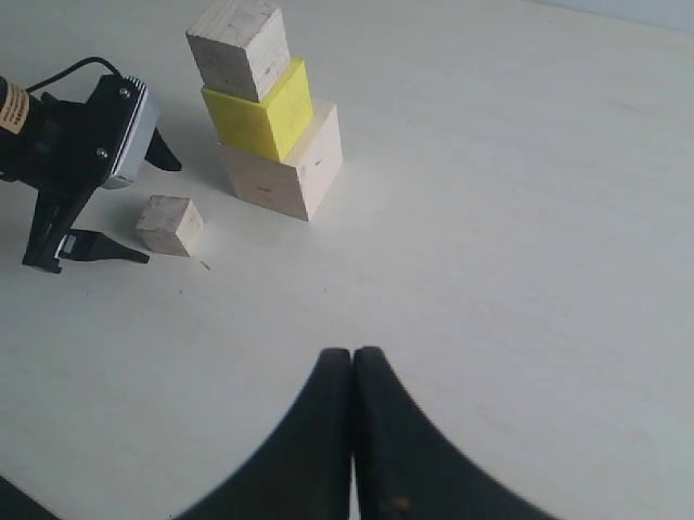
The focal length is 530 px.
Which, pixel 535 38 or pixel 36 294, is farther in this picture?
pixel 535 38

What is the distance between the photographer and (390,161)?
0.544 m

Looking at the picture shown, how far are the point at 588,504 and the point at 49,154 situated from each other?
44.3cm

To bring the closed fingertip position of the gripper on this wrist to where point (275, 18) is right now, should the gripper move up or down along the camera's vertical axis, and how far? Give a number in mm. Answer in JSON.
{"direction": "up", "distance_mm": 188}

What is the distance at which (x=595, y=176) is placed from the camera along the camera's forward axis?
1.672ft

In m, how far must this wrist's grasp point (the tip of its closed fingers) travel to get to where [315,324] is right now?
0.336

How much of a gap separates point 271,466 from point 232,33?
34.6cm

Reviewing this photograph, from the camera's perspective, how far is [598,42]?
611mm

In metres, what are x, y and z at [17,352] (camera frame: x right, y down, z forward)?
(-0.283, 0.098, 0.466)

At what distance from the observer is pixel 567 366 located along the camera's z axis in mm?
413

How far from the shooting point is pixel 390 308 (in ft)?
1.490

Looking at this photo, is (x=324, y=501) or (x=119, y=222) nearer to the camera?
(x=324, y=501)

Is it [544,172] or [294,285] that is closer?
[294,285]

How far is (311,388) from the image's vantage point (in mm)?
96

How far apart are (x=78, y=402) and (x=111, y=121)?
227 millimetres

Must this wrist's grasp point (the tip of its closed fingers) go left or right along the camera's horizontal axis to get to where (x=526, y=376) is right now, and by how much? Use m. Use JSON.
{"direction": "right", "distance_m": 0.138}

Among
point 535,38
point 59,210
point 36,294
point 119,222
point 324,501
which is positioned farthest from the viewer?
point 535,38

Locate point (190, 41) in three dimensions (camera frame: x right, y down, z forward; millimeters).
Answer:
(-108, -139, 377)

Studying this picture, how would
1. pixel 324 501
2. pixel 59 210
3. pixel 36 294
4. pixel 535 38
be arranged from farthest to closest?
pixel 535 38 > pixel 36 294 > pixel 59 210 > pixel 324 501

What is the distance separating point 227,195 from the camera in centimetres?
54.0

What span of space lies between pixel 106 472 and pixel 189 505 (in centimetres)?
7.1

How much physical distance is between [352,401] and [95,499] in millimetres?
383

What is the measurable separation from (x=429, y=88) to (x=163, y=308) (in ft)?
1.196

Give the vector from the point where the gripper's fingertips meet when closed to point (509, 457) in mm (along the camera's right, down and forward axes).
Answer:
(115, 122, 262)

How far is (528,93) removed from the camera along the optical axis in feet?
1.893

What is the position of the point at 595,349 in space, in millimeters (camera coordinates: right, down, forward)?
(195, 86, 419)

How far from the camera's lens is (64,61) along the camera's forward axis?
68.7 centimetres
